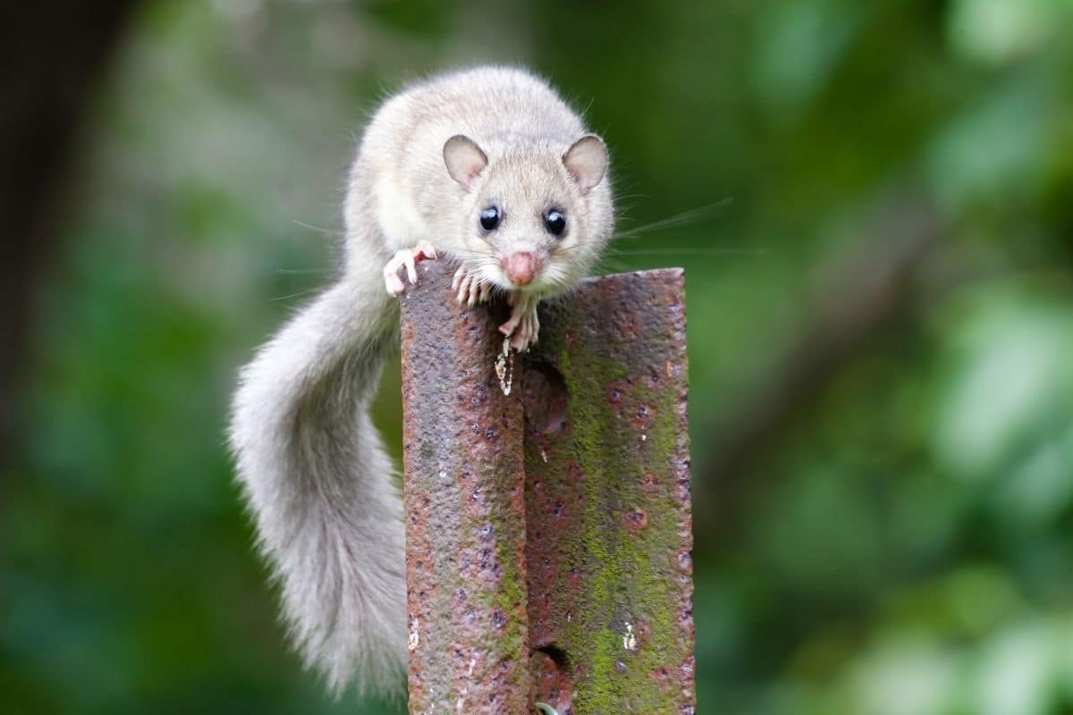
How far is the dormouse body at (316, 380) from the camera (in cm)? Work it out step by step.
Edges: (555, 89), (296, 650)
Real span ≈ 16.0 cm
Apparent span = √((555 - 296)² + (650 - 89)²) = 618 px
Focal length ≈ 10990 px
Distance from the camera = focal length · real span / apparent span = 10990 · 16.0 / 618 = 284.5 cm
